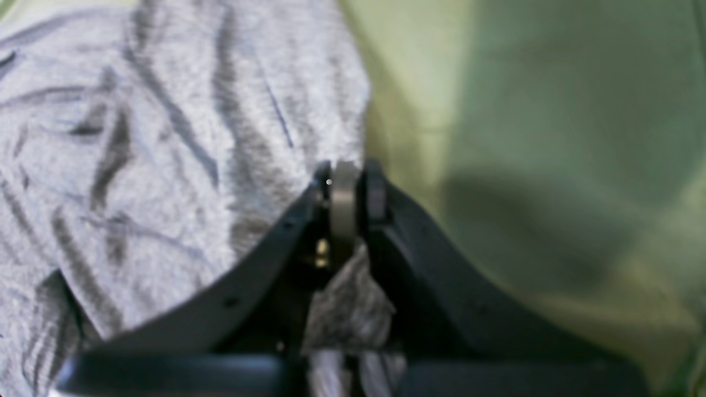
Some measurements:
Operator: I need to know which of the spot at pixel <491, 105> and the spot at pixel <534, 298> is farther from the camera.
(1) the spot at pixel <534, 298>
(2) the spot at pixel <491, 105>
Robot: 2
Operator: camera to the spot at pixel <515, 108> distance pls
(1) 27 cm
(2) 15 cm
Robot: 2
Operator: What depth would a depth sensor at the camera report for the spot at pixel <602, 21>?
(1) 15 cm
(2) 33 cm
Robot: 1
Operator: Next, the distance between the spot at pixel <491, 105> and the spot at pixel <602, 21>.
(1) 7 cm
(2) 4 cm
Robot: 1
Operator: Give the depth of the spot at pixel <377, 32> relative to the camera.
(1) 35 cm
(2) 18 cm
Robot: 2
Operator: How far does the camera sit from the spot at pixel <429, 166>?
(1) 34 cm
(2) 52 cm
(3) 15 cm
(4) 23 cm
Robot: 3
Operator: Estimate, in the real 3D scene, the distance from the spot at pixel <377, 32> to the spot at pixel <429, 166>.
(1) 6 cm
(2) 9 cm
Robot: 2
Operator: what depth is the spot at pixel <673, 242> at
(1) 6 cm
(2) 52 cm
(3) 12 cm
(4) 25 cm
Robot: 3
